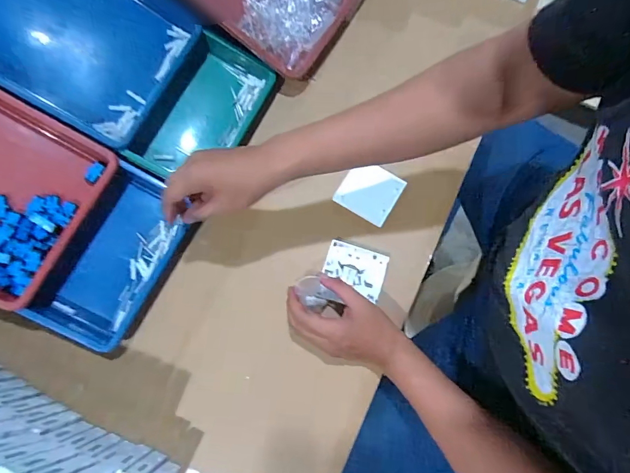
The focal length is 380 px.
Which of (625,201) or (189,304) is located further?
(189,304)

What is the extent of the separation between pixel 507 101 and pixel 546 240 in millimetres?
144

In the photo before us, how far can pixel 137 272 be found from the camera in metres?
0.55

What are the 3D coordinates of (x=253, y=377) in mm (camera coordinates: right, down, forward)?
(-97, 222, 595)

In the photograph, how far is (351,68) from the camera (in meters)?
0.64

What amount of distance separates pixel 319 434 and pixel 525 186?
502 millimetres

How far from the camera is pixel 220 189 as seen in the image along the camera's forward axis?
42.3 centimetres

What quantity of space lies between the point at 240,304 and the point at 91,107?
14.49 inches

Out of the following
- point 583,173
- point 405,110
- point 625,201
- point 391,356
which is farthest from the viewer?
point 391,356

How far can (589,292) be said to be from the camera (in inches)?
10.27

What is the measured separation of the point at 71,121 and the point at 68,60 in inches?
3.99

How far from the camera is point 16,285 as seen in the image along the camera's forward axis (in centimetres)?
48.7

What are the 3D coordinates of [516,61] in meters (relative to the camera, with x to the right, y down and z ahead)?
(0.192, -0.167, 0.360)

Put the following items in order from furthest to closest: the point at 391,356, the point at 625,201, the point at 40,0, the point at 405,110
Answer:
1. the point at 40,0
2. the point at 391,356
3. the point at 405,110
4. the point at 625,201

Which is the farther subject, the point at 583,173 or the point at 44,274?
the point at 44,274

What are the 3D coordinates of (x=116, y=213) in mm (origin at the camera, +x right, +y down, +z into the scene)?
(-286, -33, 545)

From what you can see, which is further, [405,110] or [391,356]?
[391,356]

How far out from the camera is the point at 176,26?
58.9 cm

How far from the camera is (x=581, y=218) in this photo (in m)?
0.30

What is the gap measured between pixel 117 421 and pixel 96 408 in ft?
0.12

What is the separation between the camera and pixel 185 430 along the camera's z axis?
0.50m

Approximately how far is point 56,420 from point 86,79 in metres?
0.47

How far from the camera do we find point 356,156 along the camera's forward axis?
425mm
